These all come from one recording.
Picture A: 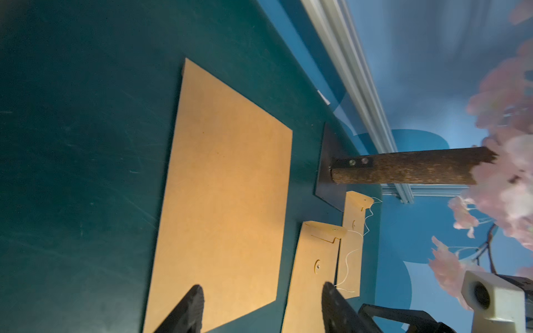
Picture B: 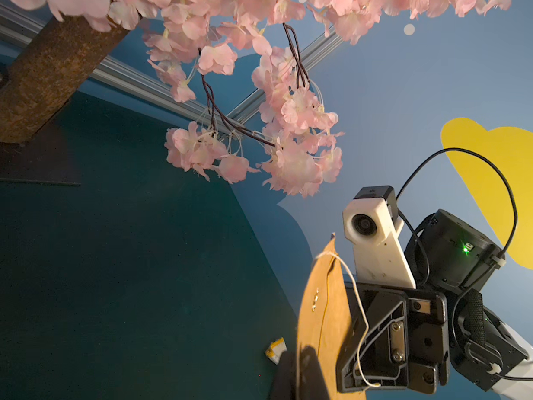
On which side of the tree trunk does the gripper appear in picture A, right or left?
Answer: Left.
